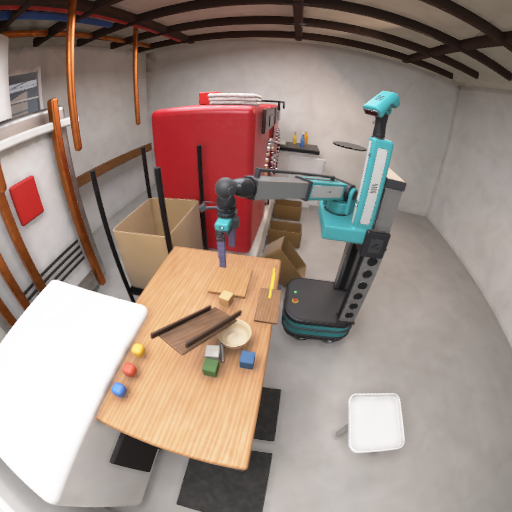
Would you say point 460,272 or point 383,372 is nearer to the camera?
point 383,372

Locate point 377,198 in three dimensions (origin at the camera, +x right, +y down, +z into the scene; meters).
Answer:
(0.607, -0.287, 1.080)

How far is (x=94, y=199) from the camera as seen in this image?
2.928 metres

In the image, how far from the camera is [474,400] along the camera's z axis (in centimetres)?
117.8

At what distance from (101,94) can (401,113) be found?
15.391 feet

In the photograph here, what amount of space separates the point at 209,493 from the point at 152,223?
2032 millimetres

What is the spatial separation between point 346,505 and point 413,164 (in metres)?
4.705

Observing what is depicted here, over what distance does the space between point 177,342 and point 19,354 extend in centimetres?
82.4

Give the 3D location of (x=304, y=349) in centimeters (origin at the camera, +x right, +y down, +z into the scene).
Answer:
(37.6, 72.5, 175.4)

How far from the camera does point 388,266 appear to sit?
263.5cm

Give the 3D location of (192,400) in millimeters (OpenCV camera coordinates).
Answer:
(-214, 488, 696)

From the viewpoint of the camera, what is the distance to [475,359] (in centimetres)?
149.6

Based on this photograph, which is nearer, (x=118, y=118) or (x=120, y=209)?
(x=118, y=118)

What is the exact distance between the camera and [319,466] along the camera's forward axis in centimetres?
102.9

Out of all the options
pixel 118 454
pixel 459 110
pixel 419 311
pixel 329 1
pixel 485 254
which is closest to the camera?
pixel 118 454

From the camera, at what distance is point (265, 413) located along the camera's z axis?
1323mm

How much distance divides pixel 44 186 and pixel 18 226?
0.364 metres

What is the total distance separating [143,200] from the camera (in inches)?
153.11

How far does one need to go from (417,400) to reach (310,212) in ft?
9.748

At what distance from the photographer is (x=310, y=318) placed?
1671 millimetres

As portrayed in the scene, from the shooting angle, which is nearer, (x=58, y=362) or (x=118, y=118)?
(x=58, y=362)

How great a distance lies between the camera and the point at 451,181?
10.119 feet

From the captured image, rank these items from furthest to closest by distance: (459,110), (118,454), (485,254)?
(459,110)
(485,254)
(118,454)
